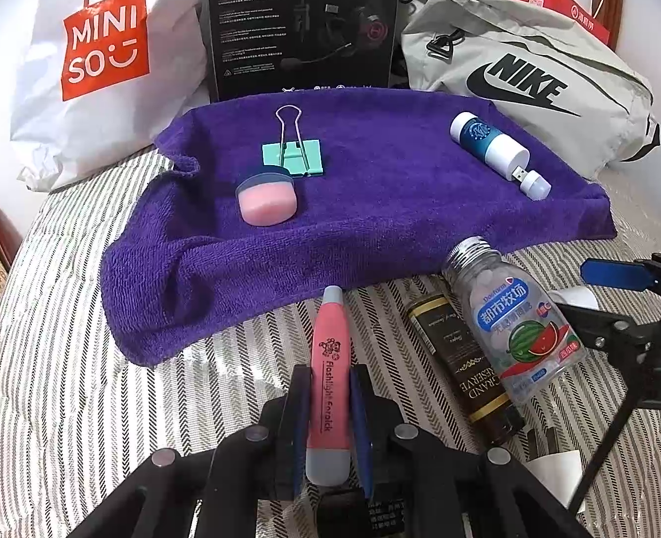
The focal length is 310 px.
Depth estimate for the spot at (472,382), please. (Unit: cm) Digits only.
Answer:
11.3
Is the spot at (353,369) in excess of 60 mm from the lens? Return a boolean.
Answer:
true
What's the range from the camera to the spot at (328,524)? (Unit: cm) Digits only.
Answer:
8.0
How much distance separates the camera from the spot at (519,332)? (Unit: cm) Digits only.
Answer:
10.8
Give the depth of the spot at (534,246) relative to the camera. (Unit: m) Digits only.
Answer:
0.183
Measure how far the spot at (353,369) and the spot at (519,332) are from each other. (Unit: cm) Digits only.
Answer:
7.2
